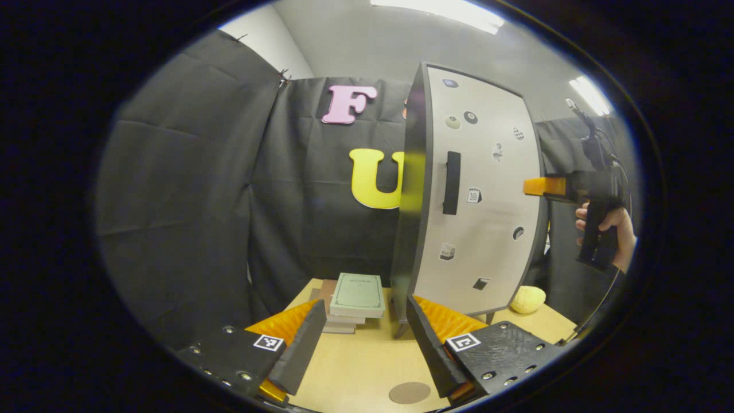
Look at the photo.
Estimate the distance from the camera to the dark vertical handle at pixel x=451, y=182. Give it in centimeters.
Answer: 34.9
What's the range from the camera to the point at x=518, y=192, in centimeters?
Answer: 37.2
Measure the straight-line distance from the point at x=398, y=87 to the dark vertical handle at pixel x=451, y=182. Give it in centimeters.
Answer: 98.9
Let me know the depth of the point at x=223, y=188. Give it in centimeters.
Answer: 63.1
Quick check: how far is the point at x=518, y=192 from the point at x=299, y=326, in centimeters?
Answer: 55.7
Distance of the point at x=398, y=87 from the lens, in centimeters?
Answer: 90.6
